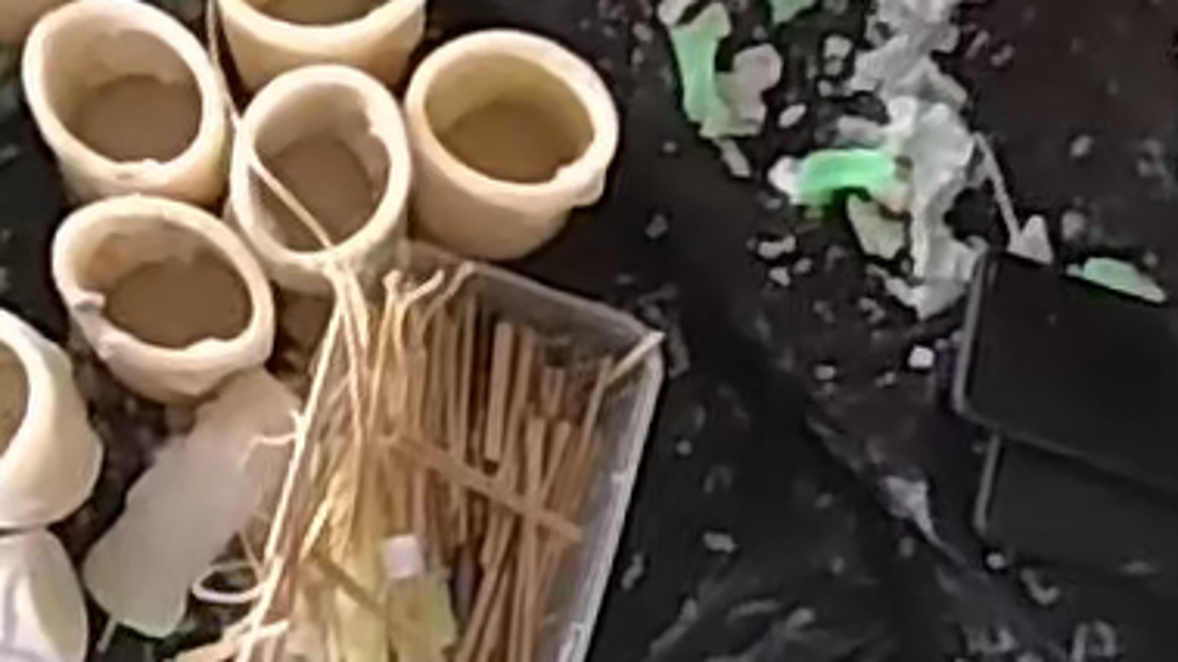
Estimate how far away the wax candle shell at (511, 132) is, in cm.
70.7
